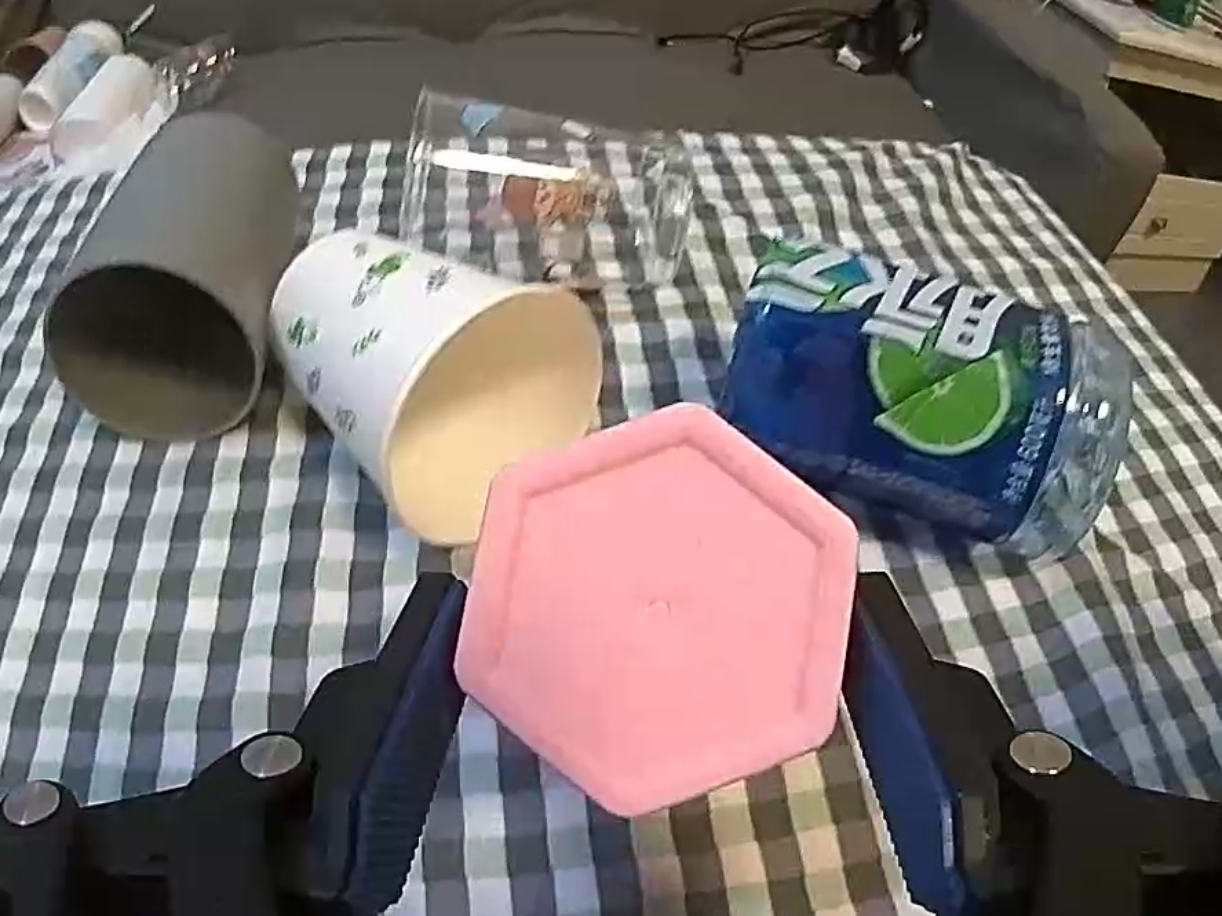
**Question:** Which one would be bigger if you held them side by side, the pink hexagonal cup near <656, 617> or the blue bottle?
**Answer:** The blue bottle.

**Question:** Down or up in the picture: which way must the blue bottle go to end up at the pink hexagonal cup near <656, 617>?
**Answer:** Down.

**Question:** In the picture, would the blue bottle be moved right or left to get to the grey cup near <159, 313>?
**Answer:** Left.

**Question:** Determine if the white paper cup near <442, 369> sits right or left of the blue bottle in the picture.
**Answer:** Left.

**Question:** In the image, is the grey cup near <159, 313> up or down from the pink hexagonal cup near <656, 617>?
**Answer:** Up.

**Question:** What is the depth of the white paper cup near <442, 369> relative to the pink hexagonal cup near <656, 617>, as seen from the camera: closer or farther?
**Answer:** Farther.

